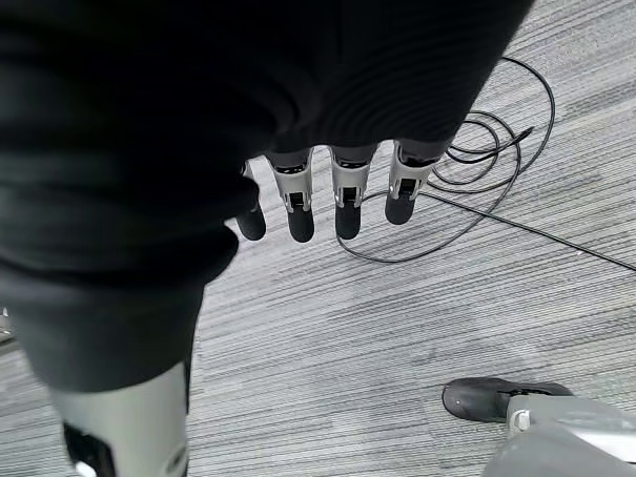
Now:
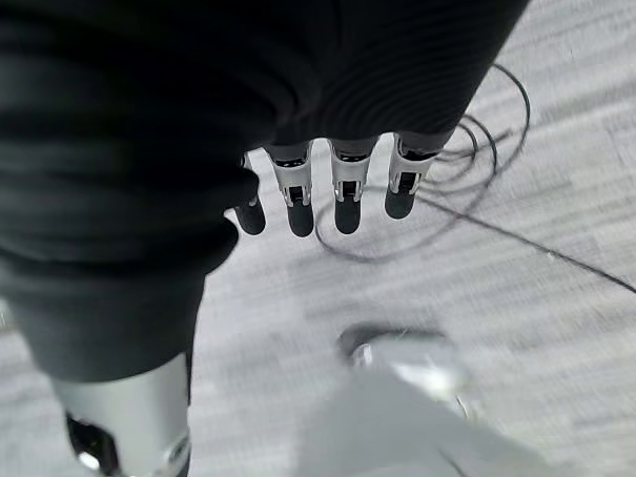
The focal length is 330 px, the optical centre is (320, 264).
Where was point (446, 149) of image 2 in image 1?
[467, 149]
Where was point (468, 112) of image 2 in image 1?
[488, 112]
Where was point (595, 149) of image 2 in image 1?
[626, 142]
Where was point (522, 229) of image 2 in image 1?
[550, 226]
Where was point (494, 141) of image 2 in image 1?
[517, 138]
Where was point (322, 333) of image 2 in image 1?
[345, 334]
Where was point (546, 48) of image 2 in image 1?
[569, 41]
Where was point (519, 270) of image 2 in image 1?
[547, 269]
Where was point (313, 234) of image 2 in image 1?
[335, 237]
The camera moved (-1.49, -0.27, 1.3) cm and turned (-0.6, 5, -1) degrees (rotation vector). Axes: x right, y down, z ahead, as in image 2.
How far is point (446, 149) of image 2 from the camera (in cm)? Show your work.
Match in image 1: (467, 149)
Lens distortion: small
With the camera's turn undone = (467, 149) rotated by (0.6, -5, 1) degrees = (436, 151)
Shift in x = 436 - 446 = -10 px
Pixels from centre = 436 - 320 = 116 px
Depth = (focal length · move right - pixels from centre · move ahead) / shift = (330 · (-1.49) - 116 · 1.3) / (-10) = (-491.7 - 150.8) / (-10) = -642.5 / (-10) = 64.2 cm
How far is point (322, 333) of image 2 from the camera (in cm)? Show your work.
Match in image 1: (345, 334)
Lens distortion: small
With the camera's turn undone = (345, 334) rotated by (0.6, -5, 1) degrees = (315, 330)
Shift in x = 315 - 322 = -7 px, too small to triangulate
Depth ≈ 66.0 cm
